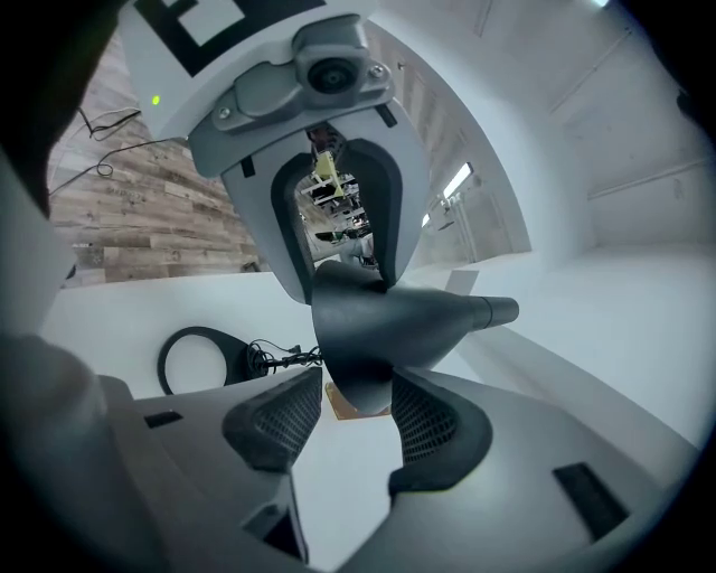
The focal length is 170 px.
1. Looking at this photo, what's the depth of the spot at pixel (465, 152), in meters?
Roughly 2.4 meters.
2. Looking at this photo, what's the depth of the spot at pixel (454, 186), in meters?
Roughly 2.6 meters.
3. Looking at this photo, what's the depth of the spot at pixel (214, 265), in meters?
Roughly 1.0 meters.
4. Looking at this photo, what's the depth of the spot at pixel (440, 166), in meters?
Roughly 3.7 meters.
